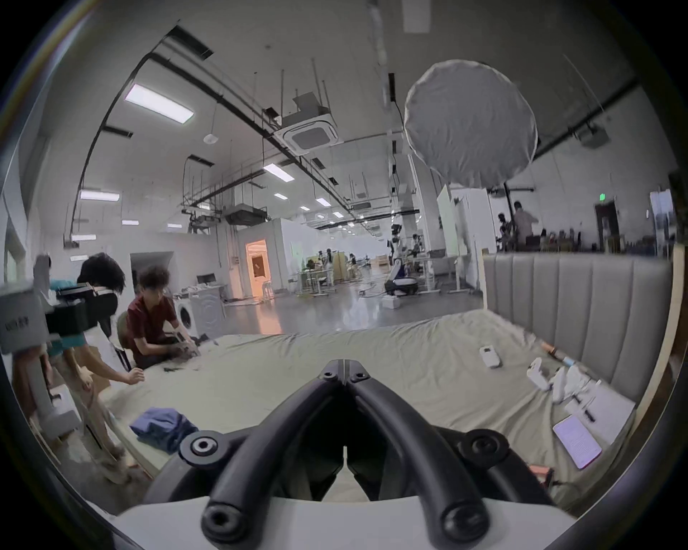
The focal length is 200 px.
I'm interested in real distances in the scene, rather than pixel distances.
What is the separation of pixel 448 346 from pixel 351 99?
231.94 inches

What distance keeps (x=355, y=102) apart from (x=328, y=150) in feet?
8.09

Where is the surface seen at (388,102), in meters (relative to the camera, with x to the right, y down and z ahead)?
(1.011, -3.926, 3.470)

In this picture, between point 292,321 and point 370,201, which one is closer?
point 292,321

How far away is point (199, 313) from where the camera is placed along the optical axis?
2346 millimetres

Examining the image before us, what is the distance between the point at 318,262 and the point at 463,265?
469.1 cm

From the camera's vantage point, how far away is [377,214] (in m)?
7.61

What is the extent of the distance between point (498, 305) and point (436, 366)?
592 mm

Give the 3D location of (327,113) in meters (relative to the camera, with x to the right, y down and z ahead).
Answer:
(-0.271, -2.604, 2.600)

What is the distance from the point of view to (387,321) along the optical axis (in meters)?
2.77

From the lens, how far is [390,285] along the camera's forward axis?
4.20m

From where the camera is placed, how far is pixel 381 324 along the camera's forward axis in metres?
2.68

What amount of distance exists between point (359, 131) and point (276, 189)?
13.105 ft

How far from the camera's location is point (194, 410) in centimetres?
48.1

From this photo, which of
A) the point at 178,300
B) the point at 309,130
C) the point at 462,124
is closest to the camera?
the point at 462,124

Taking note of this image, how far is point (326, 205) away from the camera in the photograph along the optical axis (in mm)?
7833

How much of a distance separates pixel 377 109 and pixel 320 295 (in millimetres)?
5707

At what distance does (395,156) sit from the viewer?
6.40 m

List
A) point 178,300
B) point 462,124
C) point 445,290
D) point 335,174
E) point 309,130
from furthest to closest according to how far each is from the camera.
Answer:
point 335,174
point 445,290
point 309,130
point 178,300
point 462,124

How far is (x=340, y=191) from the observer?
806.5 centimetres

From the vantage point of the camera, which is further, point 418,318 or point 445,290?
point 445,290

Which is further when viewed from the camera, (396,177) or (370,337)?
(396,177)

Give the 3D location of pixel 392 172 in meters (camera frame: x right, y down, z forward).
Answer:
(1.809, -3.865, 6.917)
